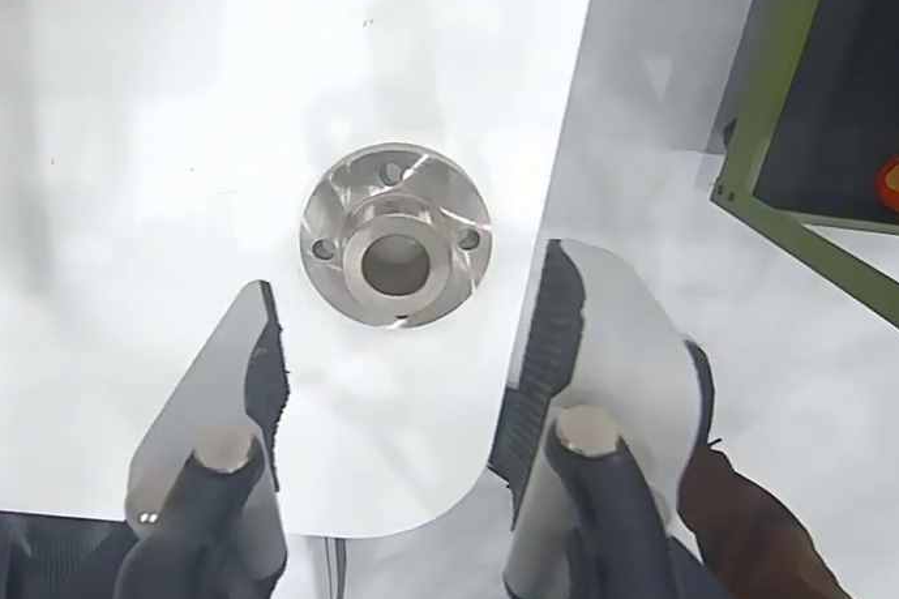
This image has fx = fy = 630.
I'm curious how wide the round metal flange at pixel (398, 236) is.

5.5 cm

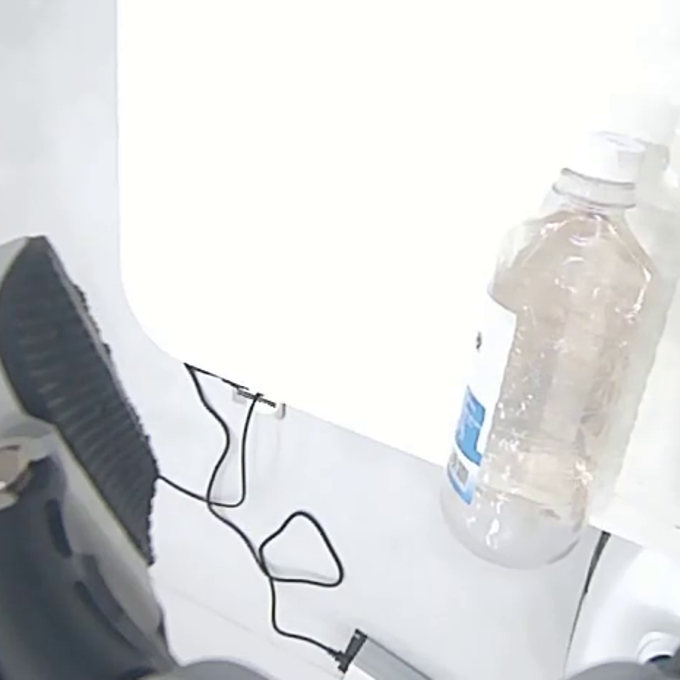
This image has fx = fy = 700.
I'm curious how wide the bottle at pixel (556, 340) is.

6.6 cm

